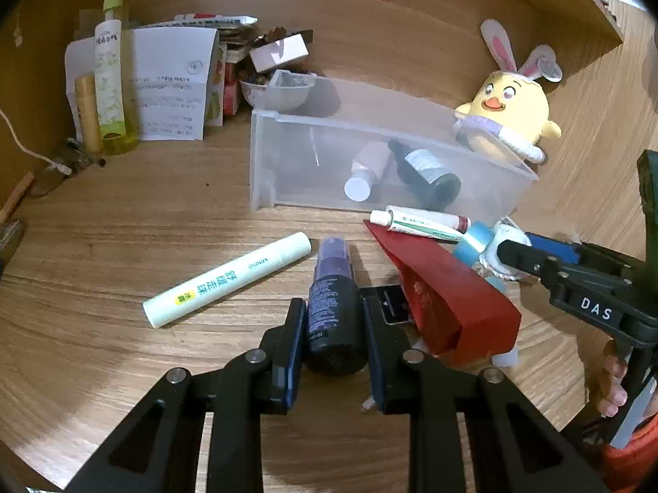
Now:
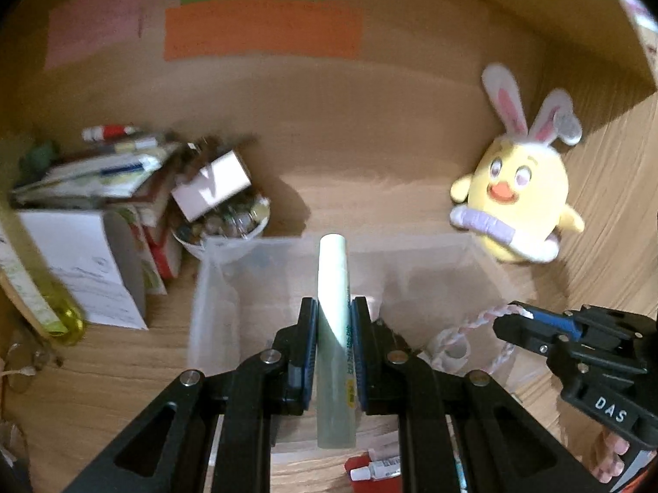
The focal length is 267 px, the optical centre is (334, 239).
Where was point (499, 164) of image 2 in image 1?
[491, 86]
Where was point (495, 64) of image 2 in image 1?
[491, 19]
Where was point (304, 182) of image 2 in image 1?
[340, 76]
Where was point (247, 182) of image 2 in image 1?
[306, 55]
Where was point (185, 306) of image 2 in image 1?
[238, 132]
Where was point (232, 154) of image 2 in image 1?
[299, 35]
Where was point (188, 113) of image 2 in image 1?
[264, 15]
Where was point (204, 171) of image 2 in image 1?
[277, 42]
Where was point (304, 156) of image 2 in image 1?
[342, 58]
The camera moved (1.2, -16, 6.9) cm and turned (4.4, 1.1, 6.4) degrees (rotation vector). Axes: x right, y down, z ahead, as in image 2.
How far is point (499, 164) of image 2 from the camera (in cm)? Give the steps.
Same point in image 1: (491, 86)
Lens distortion: too large to triangulate
Depth ≈ 29.4 cm
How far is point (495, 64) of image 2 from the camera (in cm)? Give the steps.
Same point in image 1: (491, 19)
Lens distortion: too large to triangulate
Depth ≈ 25.2 cm
